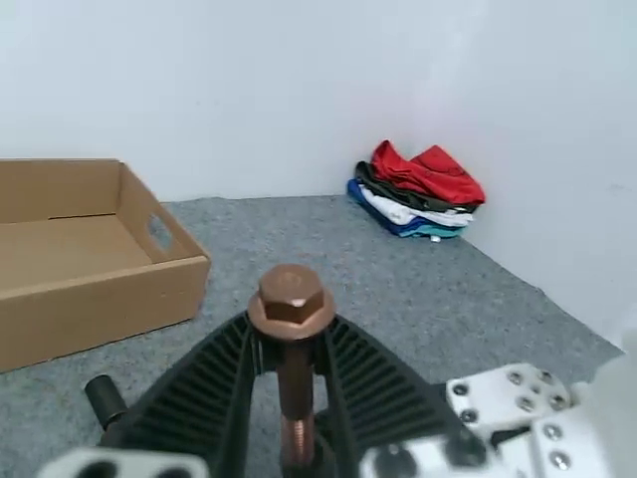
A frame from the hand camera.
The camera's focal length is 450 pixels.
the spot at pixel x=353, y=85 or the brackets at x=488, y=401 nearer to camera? the brackets at x=488, y=401
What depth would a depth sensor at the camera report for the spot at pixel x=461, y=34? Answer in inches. about 28.9 in
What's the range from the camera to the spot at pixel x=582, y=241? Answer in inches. about 24.8 in
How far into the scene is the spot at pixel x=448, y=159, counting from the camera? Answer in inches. about 30.6 in
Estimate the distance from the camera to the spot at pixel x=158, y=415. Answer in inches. about 3.3 in
